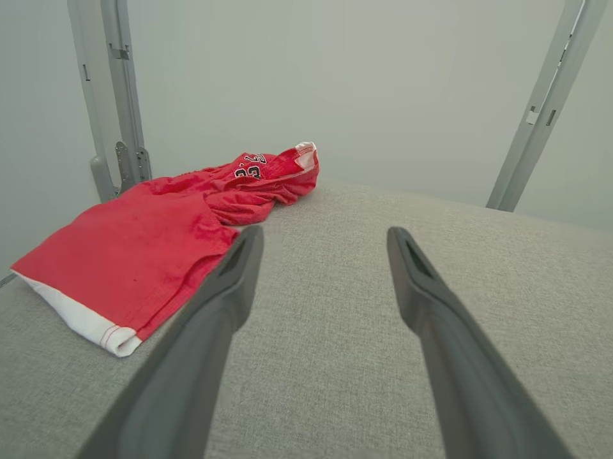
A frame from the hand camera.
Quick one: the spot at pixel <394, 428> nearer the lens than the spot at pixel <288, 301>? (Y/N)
Y
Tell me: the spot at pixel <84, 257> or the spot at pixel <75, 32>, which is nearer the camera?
The spot at pixel <84, 257>.
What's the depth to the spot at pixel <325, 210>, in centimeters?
40.9 cm, roughly.
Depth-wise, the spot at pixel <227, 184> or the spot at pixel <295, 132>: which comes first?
Looks like the spot at pixel <227, 184>.
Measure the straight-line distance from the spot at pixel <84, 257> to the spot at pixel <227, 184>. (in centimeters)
About 16.1 cm apart.
